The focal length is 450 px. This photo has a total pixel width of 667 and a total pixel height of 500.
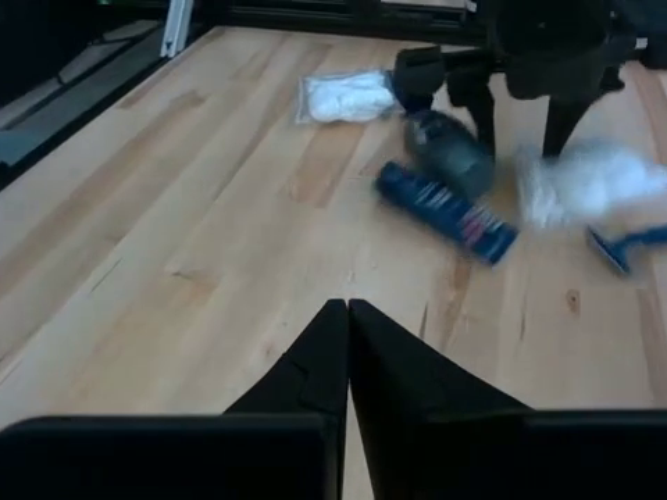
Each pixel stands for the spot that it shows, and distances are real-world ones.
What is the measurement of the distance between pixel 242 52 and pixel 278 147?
0.733 ft

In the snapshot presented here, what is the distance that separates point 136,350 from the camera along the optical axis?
26.1 cm

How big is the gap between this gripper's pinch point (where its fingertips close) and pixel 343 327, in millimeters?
21

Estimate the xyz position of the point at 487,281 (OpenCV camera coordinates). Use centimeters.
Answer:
(9.7, 2.0, 29.3)

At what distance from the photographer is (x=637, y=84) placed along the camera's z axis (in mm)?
467

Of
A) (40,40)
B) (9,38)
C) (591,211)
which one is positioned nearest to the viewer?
(591,211)

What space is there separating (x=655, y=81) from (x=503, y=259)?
32.4 cm

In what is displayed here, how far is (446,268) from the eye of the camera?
301mm

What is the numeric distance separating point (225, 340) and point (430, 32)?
46.3 centimetres

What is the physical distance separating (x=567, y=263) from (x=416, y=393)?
0.276 meters

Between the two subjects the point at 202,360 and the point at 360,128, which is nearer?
the point at 202,360

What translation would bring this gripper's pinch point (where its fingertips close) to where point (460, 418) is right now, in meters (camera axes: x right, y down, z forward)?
(0.010, 0.003, -0.053)

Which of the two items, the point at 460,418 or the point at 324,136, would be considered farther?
the point at 324,136

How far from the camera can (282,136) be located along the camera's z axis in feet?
1.361

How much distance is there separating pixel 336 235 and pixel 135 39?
3014 mm

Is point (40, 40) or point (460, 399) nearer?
point (460, 399)

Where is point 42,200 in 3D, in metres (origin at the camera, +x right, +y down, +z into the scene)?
(-0.239, -0.041, 0.358)

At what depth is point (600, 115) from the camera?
42.7 cm

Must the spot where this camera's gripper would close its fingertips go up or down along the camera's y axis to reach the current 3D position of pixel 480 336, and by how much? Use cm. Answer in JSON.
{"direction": "down", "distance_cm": 3.2}

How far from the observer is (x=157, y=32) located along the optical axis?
59.2 centimetres

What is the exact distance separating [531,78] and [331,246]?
15.8 cm

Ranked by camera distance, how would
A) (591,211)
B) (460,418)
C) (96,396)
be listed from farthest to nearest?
1. (591,211)
2. (96,396)
3. (460,418)

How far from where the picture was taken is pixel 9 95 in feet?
7.145

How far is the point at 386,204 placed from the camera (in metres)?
0.346

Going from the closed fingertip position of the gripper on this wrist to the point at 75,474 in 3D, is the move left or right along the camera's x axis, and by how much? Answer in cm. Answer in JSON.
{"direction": "left", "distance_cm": 2.5}

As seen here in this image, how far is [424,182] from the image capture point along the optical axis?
334 millimetres

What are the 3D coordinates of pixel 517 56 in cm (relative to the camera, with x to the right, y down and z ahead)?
(10.4, -11.0, 26.0)
